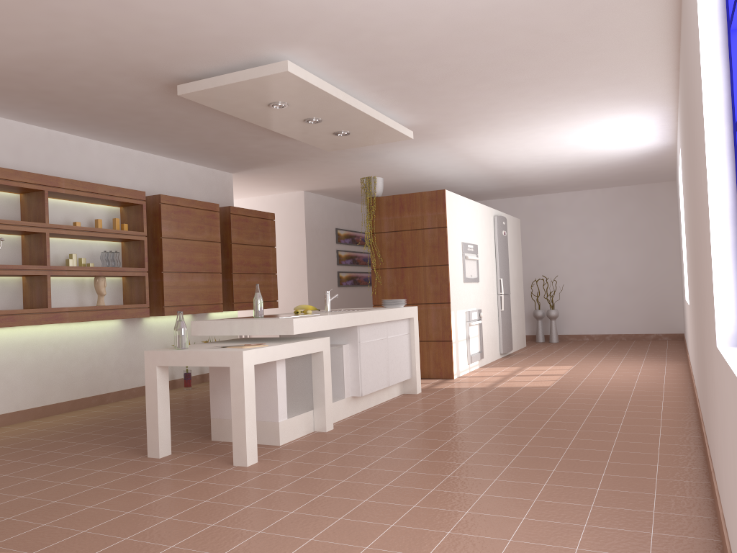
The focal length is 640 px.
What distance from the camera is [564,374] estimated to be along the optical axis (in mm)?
6679

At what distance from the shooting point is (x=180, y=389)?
266 inches

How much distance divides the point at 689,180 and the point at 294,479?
2964mm

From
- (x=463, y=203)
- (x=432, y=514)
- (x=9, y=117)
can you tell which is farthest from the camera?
(x=463, y=203)

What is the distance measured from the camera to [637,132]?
21.8 ft

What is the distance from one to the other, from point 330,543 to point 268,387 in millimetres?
1749

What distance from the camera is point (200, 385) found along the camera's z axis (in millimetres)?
7033

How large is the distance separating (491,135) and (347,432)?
3596 millimetres

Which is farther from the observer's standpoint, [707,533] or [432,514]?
[432,514]

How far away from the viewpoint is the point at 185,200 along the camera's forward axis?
21.7ft

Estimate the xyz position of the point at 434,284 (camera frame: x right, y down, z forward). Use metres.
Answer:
(0.70, 0.08, 6.78)

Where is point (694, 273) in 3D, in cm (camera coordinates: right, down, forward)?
(203, -2, 398)

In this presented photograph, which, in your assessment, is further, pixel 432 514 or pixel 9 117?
pixel 9 117

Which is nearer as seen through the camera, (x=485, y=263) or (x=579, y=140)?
(x=579, y=140)

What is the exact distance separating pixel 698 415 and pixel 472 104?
2952 millimetres

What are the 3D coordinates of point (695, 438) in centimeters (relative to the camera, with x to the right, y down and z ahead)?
(194, 96, 378)

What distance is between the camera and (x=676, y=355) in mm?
7973

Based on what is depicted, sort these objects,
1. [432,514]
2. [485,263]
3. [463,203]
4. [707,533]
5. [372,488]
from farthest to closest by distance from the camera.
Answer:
[485,263]
[463,203]
[372,488]
[432,514]
[707,533]

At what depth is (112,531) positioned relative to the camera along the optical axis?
2.64 m

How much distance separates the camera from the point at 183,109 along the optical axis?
519cm

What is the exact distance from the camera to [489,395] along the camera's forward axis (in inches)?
220

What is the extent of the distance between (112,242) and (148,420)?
2.76 meters

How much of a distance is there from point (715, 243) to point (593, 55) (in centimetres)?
264
